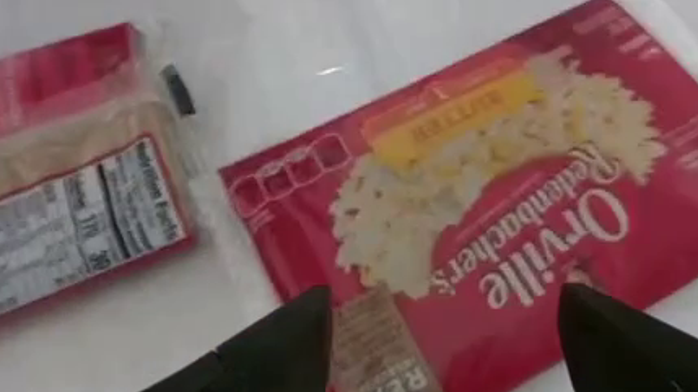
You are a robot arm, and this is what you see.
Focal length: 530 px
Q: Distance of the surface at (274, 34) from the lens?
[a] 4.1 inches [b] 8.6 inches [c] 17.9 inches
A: [b] 8.6 inches
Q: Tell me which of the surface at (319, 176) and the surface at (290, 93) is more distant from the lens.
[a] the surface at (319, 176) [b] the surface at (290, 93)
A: [b] the surface at (290, 93)
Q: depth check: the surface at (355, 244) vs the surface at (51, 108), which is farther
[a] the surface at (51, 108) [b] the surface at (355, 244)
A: [a] the surface at (51, 108)
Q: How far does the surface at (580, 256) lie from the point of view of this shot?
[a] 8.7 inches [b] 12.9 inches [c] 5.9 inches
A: [c] 5.9 inches
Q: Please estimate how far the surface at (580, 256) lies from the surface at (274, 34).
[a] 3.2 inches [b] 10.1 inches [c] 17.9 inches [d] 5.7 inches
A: [d] 5.7 inches
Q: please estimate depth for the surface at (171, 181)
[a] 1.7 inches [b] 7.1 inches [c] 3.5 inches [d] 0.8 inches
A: [b] 7.1 inches
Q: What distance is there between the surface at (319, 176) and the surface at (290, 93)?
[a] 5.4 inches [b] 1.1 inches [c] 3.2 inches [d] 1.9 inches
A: [d] 1.9 inches
